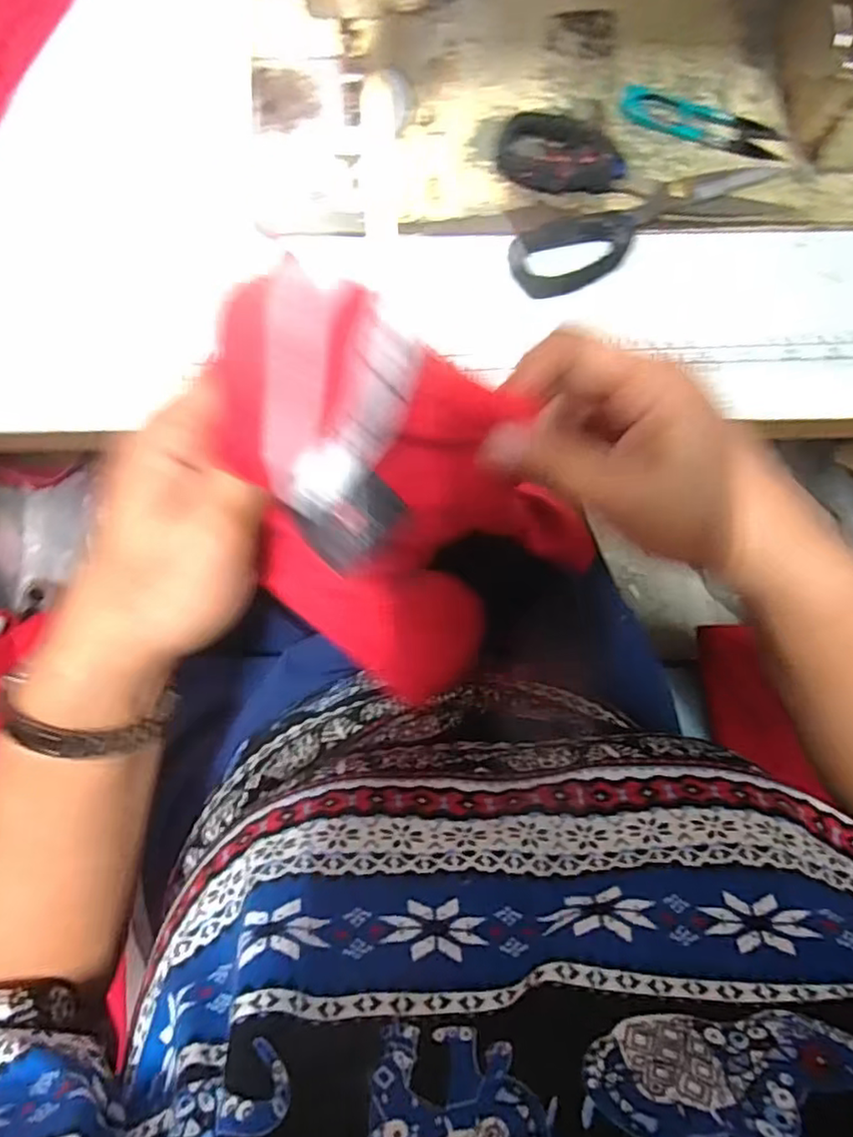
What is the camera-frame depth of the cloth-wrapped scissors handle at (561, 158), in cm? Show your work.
Edges: (495, 151), (626, 165)
True size across the line of sight: about 7.8 cm
Size in pixels = sqrt((626 - 495)^2 + (165 - 151)^2) = 132 px
Focal length: about 630 px
Depth = focal length * true size / size in pixels = 630 * 7.8 / 132 = 37.2 cm
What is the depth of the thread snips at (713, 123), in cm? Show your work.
Edges: (618, 99), (786, 152)
True size across the line of sight: about 10.7 cm
Size in pixels = sqrt((786 - 618)^2 + (152 - 99)^2) = 176 px
Depth = focal length * true size / size in pixels = 630 * 10.7 / 176 = 38.3 cm
